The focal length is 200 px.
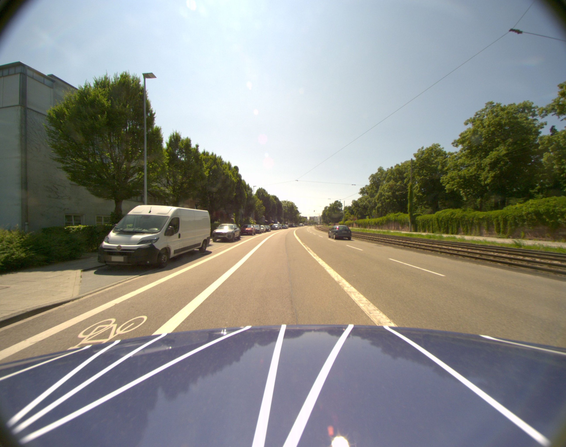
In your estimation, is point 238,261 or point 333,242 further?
point 333,242

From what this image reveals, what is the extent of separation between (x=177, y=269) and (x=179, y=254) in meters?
0.97

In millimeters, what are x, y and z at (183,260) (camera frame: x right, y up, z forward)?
(-4931, -1689, 9774)

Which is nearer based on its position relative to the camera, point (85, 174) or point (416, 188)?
point (85, 174)

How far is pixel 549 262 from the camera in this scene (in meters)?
7.65

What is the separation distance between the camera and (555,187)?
25089 millimetres

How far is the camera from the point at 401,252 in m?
10.3

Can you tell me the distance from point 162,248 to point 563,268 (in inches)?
574

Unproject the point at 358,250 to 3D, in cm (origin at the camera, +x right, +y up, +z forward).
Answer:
(405, -138, 1089)

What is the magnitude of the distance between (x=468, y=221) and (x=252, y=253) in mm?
24758

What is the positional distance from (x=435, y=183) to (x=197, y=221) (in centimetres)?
4001

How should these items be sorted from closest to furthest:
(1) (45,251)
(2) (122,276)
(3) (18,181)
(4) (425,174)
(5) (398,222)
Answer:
1. (2) (122,276)
2. (1) (45,251)
3. (3) (18,181)
4. (4) (425,174)
5. (5) (398,222)

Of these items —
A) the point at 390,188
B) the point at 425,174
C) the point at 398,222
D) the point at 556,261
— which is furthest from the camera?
the point at 390,188

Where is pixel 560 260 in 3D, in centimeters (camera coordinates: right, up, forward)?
(1150, -146, 828)

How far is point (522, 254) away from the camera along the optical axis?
9775 millimetres

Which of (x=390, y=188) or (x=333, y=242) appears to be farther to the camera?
(x=390, y=188)

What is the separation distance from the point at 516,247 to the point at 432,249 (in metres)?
5.36

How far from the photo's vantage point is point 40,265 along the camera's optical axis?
720 cm

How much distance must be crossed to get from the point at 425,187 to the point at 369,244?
32.4 meters

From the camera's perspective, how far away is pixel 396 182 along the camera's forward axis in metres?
45.6

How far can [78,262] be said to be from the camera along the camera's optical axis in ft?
27.0

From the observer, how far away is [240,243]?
1746 centimetres

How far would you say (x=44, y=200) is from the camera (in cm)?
1270
